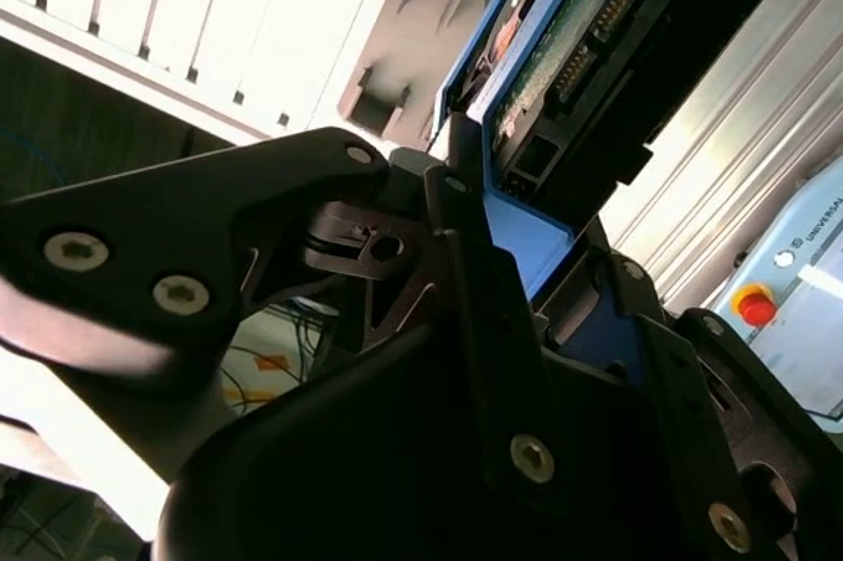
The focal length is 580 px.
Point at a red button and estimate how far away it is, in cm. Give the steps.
Position in the image: (755, 309)
Edges: (744, 296), (770, 322)
Size in the image = sqrt((770 - 744)**2 + (322 - 296)**2) = 37 px
Actual size ~ 3.2 cm
Distance from the camera = focal length * actual size / size in the image = 580 * 3.2 / 37 = 50.2 cm
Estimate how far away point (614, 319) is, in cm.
11.2
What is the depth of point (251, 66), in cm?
46.7
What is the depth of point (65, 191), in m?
0.072
